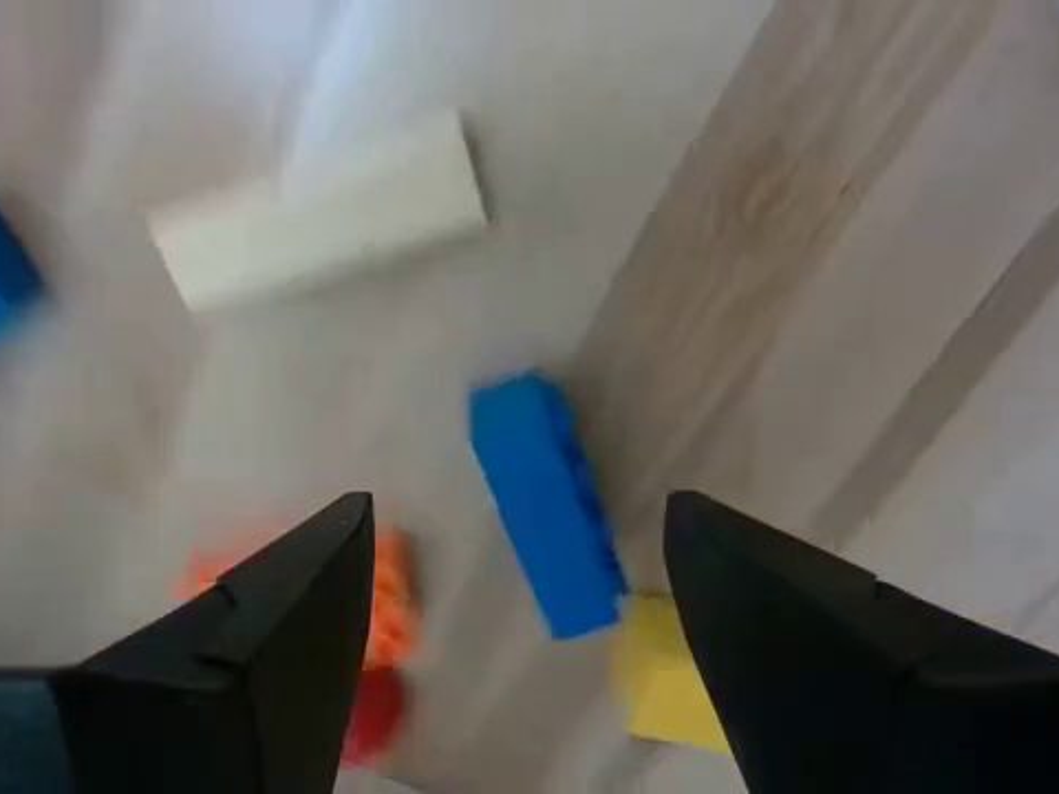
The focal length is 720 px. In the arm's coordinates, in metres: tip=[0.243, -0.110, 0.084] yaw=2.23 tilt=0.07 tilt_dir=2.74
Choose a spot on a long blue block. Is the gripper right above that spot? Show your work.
Long blue block: at (546, 506)
Where the gripper would land: (472, 374)
Gap right in the picture ≈ 0.015 m
Gap up in the picture ≈ -0.024 m
Picture right, in the arm's axes = (cos(yaw), sin(yaw)) = (cos(2.23), sin(2.23)) = (-0.612, 0.790)
Picture up, in the arm's axes = (-sin(yaw), cos(yaw)) = (-0.790, -0.612)
Move = gap right * picture right + gap up * picture up = 0.015 * (-0.612, 0.790) + (-0.024) * (-0.790, -0.612) = (0.010, 0.027) m
Target = tip + move = (0.243, -0.110) + (0.010, 0.027) = (0.253, -0.083) m
Distance to move = sqrt(0.010^2 + 0.027^2) = 0.029 m
Lined up (within 0.02 m)? 0.029 >= 0.02, so no
